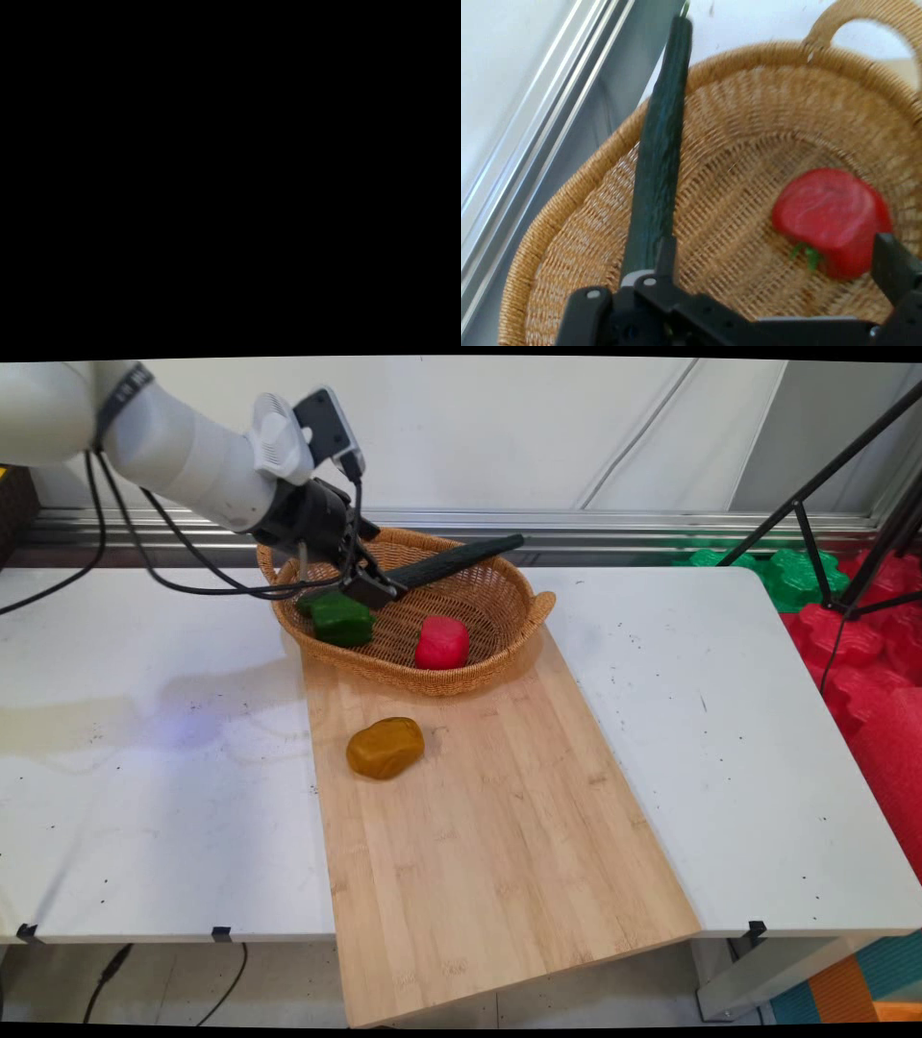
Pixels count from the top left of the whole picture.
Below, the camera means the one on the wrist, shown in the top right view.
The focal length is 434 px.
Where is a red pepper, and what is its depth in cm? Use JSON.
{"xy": [832, 227], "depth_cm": 29.2}
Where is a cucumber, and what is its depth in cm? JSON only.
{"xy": [659, 166], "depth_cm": 34.2}
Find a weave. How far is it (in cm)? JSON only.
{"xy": [749, 144], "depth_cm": 40.2}
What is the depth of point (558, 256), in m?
0.380
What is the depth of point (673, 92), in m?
0.346
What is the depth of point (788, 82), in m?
0.374
